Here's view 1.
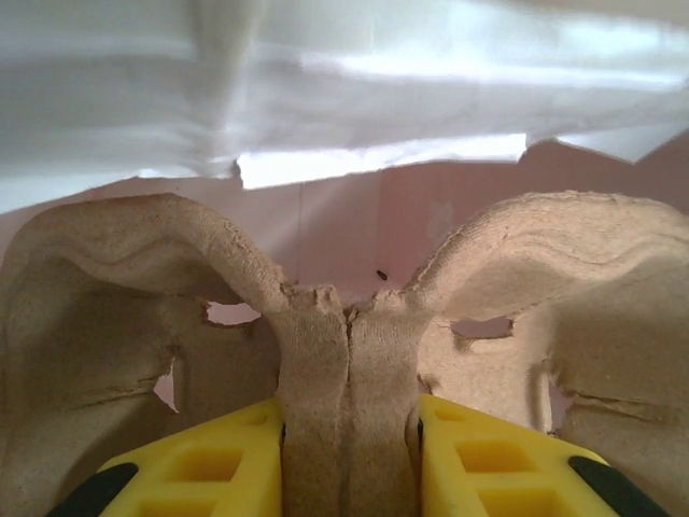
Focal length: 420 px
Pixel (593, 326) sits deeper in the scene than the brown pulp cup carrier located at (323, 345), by 47 mm.
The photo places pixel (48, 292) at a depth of 94 mm.
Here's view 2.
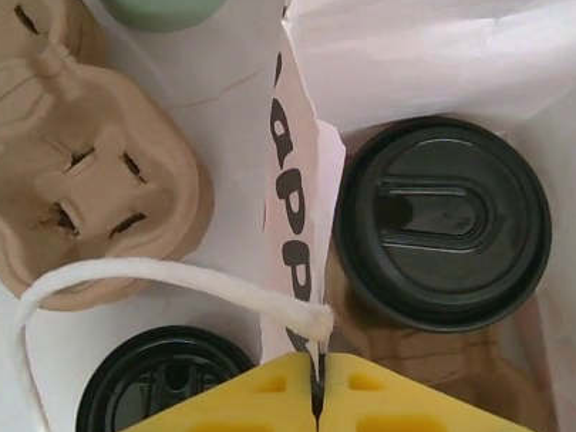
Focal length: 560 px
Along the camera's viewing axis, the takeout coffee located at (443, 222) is 206 mm out.
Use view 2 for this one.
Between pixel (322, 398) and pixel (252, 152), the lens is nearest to pixel (322, 398).
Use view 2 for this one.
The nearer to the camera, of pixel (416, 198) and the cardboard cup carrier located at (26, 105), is pixel (416, 198).
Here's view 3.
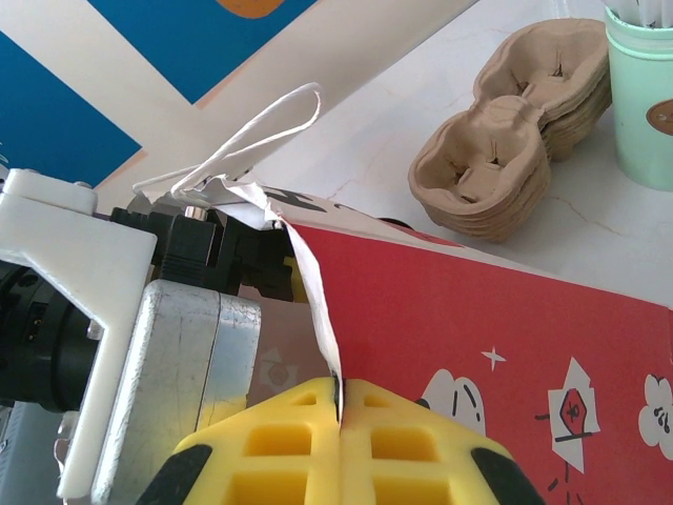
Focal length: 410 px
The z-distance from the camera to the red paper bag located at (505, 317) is 134 mm.
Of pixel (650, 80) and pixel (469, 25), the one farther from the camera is pixel (469, 25).
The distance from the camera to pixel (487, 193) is 382 mm.
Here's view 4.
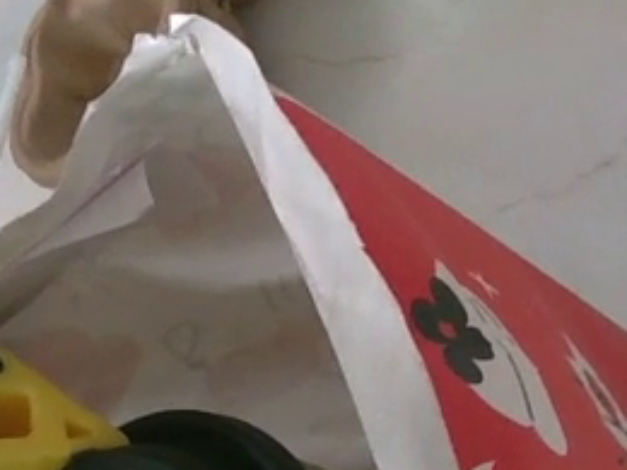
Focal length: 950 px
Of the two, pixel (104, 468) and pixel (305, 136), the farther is pixel (104, 468).
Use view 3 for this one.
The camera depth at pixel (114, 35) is 618 mm.
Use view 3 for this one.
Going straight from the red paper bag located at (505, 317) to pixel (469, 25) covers 634 mm.
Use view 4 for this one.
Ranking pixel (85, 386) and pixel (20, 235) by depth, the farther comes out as pixel (85, 386).
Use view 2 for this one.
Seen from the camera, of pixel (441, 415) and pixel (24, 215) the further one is pixel (24, 215).
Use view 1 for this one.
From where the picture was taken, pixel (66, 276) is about 93 mm away.
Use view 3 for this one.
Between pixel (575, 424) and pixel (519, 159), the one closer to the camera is pixel (575, 424).
